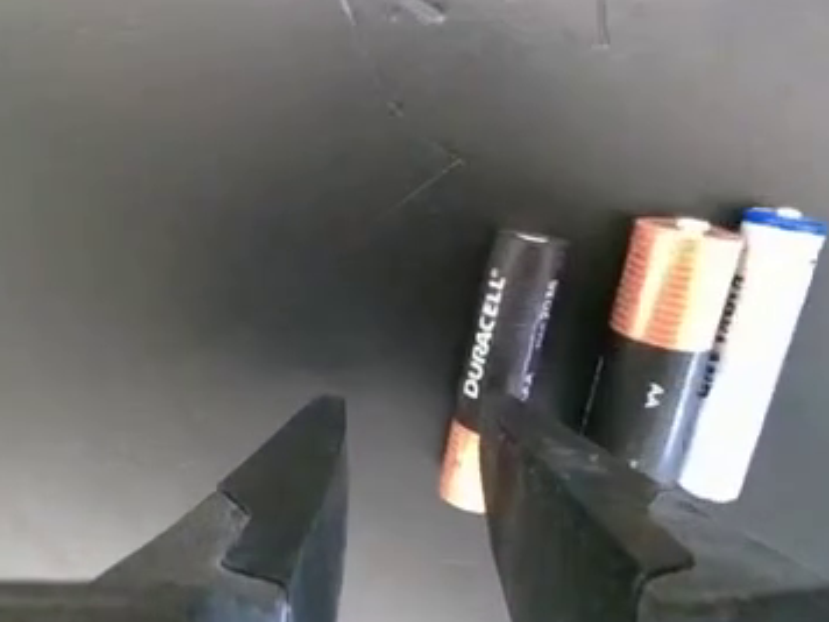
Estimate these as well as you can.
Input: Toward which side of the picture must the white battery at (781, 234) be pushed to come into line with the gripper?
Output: Left
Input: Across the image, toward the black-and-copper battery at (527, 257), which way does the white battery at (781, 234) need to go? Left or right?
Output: Left
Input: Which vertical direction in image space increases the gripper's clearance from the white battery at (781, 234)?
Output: Down
